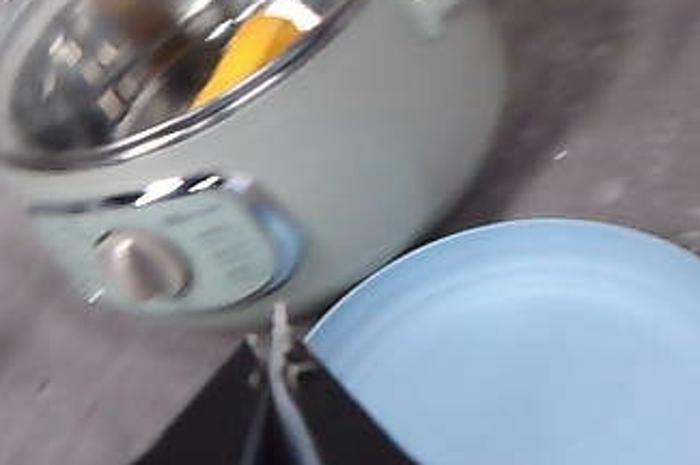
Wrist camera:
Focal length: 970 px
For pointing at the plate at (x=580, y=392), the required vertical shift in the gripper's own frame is down.
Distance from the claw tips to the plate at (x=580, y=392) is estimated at 26.7 cm.
